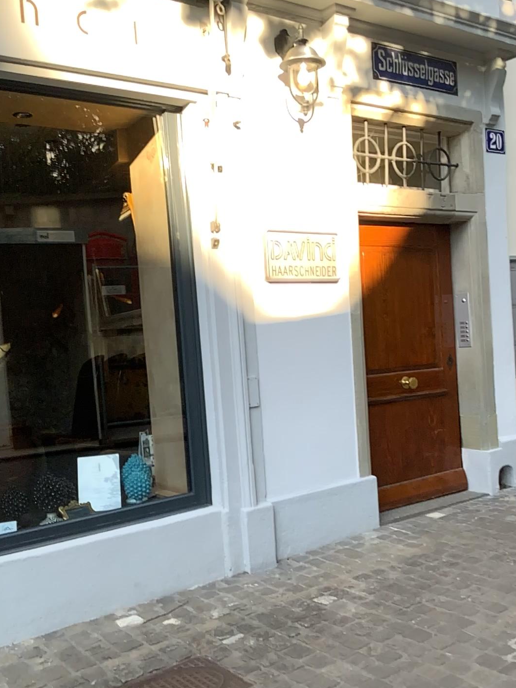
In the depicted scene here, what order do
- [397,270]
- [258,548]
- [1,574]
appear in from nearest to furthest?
[1,574] → [258,548] → [397,270]

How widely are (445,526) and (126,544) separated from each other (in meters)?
2.19

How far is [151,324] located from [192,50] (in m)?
1.51

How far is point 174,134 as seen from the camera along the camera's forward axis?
3.87 meters

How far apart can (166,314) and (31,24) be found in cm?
164

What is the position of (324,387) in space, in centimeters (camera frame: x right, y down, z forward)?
(36, 24, 428)

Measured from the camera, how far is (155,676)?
2.99 m

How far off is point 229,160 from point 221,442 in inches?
56.0

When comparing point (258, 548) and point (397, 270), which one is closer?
point (258, 548)

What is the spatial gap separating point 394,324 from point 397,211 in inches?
27.8

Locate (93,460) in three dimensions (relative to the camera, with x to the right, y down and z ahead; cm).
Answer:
(-87, 62, 415)

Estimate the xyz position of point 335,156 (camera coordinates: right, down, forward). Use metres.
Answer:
(0.43, -1.04, 4.37)

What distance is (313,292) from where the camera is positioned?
422 cm

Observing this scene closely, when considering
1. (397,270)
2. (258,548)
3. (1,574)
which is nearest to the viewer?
(1,574)

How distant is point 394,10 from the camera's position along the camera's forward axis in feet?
14.6

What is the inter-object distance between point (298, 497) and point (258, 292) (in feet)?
3.62

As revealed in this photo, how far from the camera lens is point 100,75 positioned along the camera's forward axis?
3.52 metres

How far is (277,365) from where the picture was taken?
411 centimetres

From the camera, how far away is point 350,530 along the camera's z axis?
4.39 meters

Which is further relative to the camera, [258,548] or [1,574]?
[258,548]

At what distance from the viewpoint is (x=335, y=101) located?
4325mm

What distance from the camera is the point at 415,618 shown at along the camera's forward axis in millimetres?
3390
